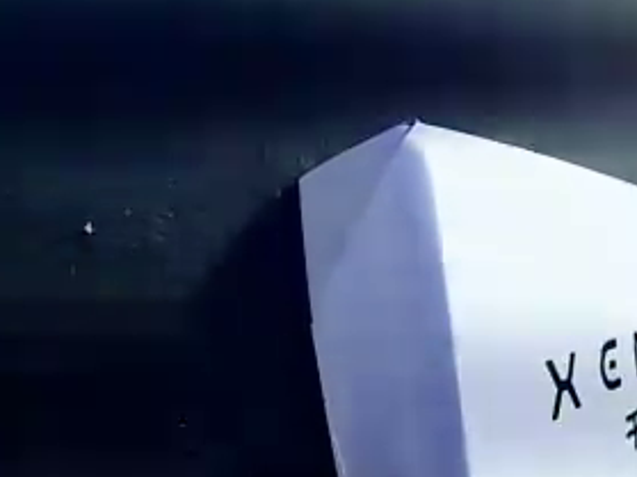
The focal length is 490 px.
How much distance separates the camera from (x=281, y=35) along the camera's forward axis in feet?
0.451

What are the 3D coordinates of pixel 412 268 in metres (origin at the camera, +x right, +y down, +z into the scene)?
(0.019, 0.006, 0.097)

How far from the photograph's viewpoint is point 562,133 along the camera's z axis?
20.7 centimetres

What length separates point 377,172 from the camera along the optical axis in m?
0.108

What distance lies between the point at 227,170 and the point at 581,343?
0.337ft

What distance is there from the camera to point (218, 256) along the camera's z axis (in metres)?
0.116

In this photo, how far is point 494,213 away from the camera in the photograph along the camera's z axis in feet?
0.338

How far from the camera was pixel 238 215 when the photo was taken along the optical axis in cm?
12.1

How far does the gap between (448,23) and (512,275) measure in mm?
123

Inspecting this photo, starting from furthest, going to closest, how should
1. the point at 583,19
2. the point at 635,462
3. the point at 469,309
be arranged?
the point at 583,19, the point at 635,462, the point at 469,309

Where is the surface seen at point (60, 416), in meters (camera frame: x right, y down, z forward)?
(-0.058, 0.033, 0.089)

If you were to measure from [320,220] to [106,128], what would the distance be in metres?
0.060

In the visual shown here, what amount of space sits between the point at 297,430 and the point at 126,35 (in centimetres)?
11.1

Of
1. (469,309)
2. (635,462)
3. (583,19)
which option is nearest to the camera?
(469,309)

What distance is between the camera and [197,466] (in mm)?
101

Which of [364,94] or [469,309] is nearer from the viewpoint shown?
[469,309]

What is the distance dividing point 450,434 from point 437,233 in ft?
0.137

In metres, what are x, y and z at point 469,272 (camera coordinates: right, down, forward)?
(0.031, 0.007, 0.095)

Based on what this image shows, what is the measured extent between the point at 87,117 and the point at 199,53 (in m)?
0.035

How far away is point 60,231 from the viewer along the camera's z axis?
0.321 ft

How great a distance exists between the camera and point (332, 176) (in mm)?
121

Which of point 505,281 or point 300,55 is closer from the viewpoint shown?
point 505,281

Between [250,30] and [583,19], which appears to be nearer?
[250,30]
